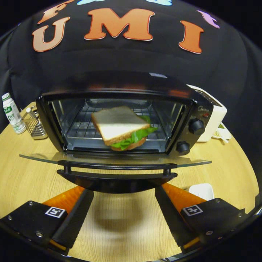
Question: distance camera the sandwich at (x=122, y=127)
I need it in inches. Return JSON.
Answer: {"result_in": 8.4}

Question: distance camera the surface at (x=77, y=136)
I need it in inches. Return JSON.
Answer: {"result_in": 10.4}

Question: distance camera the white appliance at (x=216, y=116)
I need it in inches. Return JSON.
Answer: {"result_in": 11.1}

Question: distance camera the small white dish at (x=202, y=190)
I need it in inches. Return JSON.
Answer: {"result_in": 7.3}

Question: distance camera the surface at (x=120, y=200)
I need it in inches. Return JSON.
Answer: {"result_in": 7.9}

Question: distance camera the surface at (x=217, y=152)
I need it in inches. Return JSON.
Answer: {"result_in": 12.5}

